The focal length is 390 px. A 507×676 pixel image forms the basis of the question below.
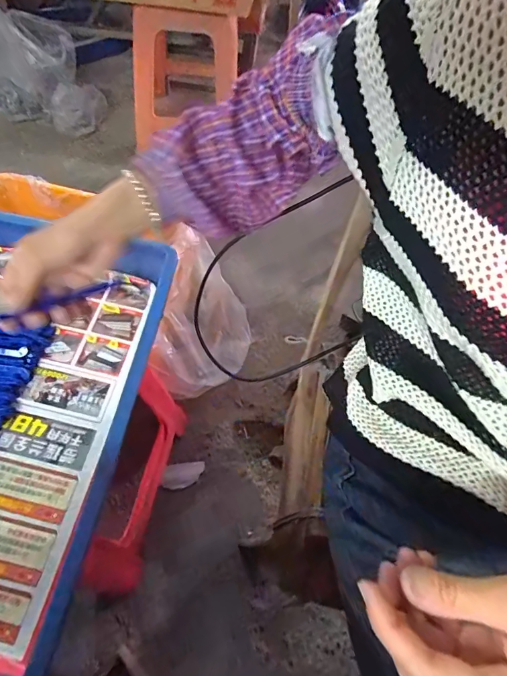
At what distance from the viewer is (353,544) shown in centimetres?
39.4

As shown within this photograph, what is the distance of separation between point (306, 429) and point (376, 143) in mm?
391

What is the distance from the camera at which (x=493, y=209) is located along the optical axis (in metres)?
0.202

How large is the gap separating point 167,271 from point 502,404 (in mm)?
345

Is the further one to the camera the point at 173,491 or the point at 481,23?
the point at 173,491

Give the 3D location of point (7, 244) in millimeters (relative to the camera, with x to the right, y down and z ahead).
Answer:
(-326, -124, 484)

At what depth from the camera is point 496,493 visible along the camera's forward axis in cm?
32.4

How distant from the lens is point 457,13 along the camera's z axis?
6.71 inches

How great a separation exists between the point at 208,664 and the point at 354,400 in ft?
2.096

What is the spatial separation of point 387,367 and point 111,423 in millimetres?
292

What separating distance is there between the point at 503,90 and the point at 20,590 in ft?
1.650

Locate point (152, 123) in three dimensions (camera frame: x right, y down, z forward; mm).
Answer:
(-315, -671, 1131)

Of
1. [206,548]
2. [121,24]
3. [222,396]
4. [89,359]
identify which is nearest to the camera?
[89,359]

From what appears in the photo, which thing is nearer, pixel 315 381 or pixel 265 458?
pixel 315 381

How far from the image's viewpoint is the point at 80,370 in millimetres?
456

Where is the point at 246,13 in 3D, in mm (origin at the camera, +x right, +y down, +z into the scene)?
(-18, -869, 957)

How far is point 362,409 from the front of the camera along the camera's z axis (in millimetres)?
397

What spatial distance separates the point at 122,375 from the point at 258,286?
2.110 ft

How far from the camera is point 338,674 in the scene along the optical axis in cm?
76.0

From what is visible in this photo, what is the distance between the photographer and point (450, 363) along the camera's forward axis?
29.2 cm

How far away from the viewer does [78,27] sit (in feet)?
3.910

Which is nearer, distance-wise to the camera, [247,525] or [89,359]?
[89,359]

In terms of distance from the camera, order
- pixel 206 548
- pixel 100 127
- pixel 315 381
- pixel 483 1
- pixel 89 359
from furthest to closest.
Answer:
pixel 100 127
pixel 206 548
pixel 315 381
pixel 89 359
pixel 483 1
